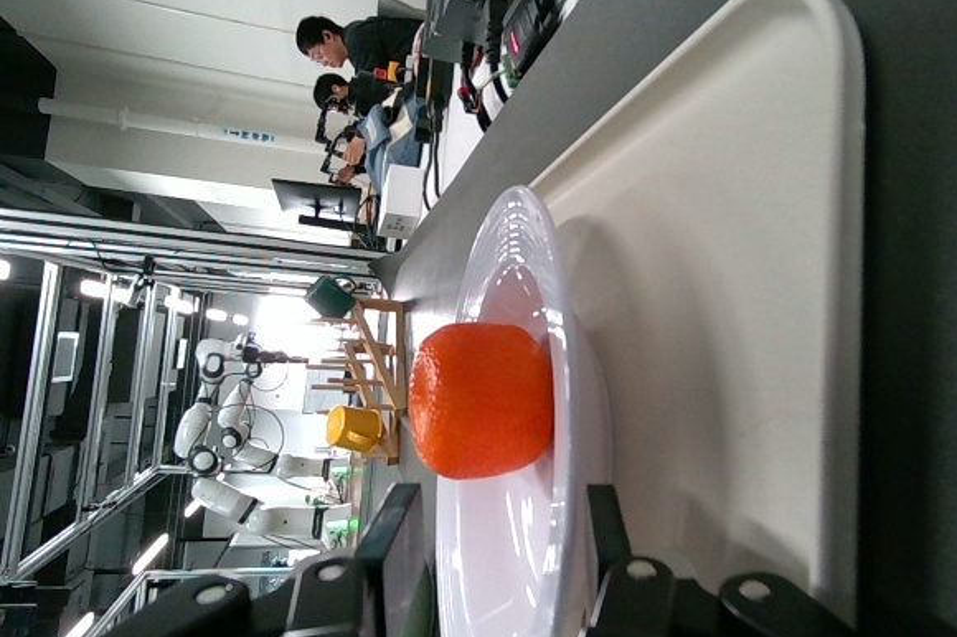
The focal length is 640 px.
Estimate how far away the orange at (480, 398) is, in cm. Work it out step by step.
Actual size ≈ 6.2 cm
Edges: (480, 324), (480, 476)
Size in pixels = 476 − 324 = 152 px
Distance from the camera = focal length × actual size ÷ size in pixels = 640 × 6.2 ÷ 152 = 26.1 cm
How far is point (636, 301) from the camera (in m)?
0.217
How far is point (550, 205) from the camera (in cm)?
32.6
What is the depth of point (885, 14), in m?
0.126
